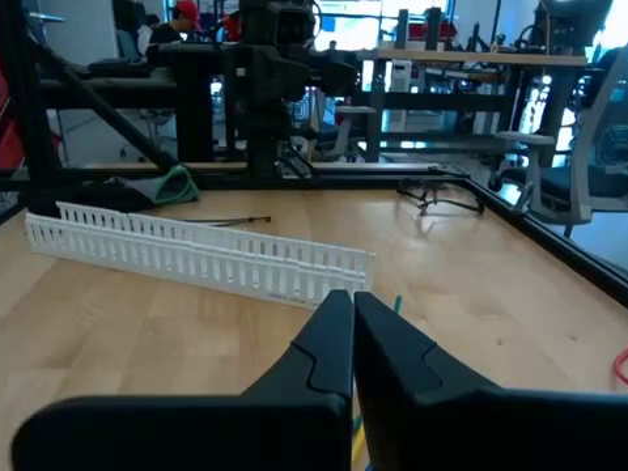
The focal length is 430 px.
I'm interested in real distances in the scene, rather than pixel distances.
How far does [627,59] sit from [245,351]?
73.09 inches

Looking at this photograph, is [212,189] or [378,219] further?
[212,189]

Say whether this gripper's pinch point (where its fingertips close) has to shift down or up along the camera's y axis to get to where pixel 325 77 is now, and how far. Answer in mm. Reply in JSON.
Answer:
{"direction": "up", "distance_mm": 229}

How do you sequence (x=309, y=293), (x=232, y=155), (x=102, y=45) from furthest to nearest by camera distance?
1. (x=102, y=45)
2. (x=232, y=155)
3. (x=309, y=293)

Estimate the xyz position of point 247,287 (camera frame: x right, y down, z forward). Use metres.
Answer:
(-0.067, 0.052, 0.431)

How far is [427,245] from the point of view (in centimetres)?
55.9

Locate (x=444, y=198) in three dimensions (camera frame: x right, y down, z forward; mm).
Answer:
(221, -63, 731)

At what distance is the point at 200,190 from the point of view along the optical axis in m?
0.71

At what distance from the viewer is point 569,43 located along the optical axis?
105.56 inches

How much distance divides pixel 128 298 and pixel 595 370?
0.42 metres

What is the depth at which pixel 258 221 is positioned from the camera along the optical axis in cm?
59.5

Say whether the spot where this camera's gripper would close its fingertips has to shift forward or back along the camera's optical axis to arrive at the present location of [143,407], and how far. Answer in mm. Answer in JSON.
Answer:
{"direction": "back", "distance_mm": 73}

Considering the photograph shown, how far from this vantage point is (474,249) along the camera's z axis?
0.55 metres

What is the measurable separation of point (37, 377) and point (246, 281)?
7.59 inches

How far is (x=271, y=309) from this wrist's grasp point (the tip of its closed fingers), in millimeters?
307

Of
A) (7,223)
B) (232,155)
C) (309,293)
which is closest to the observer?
(309,293)

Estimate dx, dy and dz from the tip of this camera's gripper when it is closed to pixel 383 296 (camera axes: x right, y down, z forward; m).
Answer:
(0.063, 0.043, 0.330)

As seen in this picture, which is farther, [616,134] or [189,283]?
[616,134]

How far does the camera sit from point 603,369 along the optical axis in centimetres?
35.8

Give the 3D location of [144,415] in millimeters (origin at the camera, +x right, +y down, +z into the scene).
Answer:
(-14, 15, 35)

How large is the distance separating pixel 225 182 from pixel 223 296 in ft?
1.11

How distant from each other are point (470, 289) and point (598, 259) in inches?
6.91

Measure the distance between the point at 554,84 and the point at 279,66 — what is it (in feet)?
9.50

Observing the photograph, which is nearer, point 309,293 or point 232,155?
point 309,293

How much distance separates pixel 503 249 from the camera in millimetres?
559

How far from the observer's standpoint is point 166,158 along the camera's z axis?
2.323 feet

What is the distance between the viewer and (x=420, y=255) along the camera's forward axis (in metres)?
0.53
